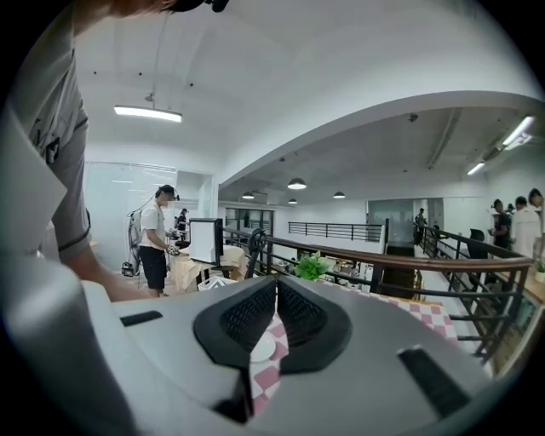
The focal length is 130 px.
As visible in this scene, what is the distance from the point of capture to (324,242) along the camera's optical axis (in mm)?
7197

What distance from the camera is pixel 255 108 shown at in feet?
6.787

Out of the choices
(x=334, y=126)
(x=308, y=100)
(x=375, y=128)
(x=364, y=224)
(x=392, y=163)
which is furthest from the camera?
(x=364, y=224)

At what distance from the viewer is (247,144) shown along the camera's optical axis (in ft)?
7.291

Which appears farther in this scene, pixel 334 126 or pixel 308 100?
pixel 308 100

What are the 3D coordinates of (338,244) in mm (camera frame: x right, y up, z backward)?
(3410, -1609, -6561)

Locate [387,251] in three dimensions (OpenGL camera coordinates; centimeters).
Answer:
(508.6, -165.0, -466.3)

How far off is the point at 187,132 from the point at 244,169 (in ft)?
6.674

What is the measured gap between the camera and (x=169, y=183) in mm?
2414

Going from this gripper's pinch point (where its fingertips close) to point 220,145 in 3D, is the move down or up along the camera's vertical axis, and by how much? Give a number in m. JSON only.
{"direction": "up", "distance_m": 1.988}

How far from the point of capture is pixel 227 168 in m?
2.920

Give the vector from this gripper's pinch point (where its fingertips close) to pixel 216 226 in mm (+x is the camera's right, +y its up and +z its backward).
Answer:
(-562, -57, -1056)

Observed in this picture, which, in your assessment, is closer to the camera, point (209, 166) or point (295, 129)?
point (295, 129)

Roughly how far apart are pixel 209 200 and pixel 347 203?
20.893 ft

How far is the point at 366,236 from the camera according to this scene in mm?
5578

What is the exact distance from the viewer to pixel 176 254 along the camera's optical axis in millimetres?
1309

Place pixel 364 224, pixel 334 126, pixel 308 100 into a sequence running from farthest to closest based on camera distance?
pixel 364 224
pixel 308 100
pixel 334 126

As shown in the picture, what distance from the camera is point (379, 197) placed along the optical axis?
4.867 m

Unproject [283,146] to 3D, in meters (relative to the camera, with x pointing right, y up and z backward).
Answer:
(0.097, 0.872, -1.497)

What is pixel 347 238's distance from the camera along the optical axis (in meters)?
6.249

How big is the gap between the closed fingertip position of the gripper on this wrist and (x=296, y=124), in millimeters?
1658

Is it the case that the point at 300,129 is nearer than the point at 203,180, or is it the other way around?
the point at 300,129

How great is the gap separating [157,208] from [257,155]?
1.562 meters

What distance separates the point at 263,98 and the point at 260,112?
12.76 inches

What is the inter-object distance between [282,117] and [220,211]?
5679mm

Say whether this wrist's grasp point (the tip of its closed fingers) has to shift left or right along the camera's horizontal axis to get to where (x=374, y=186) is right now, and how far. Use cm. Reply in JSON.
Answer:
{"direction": "right", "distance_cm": 450.2}

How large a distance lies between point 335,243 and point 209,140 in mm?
7252
